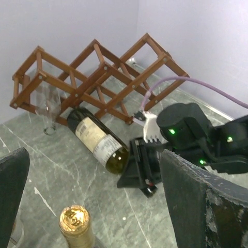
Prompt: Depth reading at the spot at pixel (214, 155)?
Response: 14.7 inches

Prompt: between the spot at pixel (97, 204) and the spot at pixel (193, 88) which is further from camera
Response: the spot at pixel (193, 88)

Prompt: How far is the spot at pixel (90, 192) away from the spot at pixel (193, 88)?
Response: 22.0 inches

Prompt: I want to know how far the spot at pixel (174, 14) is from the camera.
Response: 30.5 inches

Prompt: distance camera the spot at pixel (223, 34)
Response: 27.4 inches

